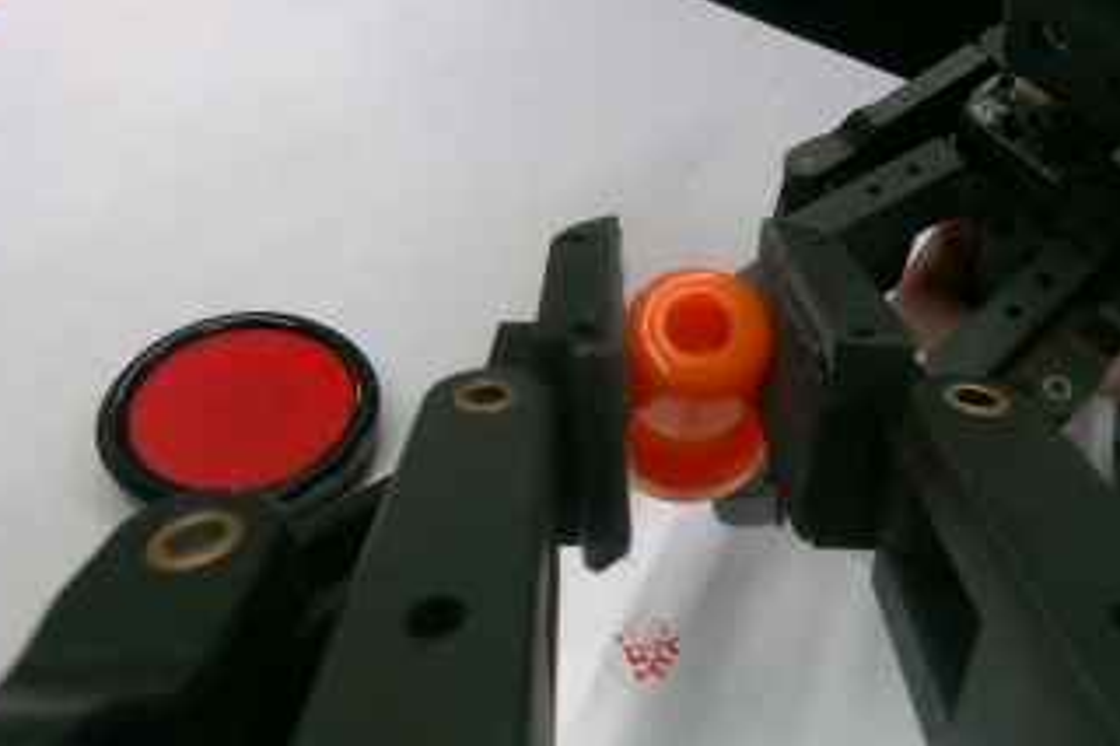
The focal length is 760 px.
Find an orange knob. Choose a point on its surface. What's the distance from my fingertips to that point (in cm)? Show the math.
Where the fingertips would meet: pixel (670, 324), depth: about 10.8 cm
Orange knob: pixel (694, 313), depth: about 10.7 cm
Forward = object depth - fingertip depth = 10.7 - 10.8 = -0.1 cm
Right of the fingertips: about 0.3 cm
Down from the fingertips: about -0.2 cm
Distance = sqrt(forward^2 + right^2 + down^2) = sqrt((-0.1)^2 + 0.3^2 + (-0.2)^2) = 0.4 cm
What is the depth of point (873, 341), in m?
0.085
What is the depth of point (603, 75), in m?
0.394
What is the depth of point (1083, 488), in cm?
6.5
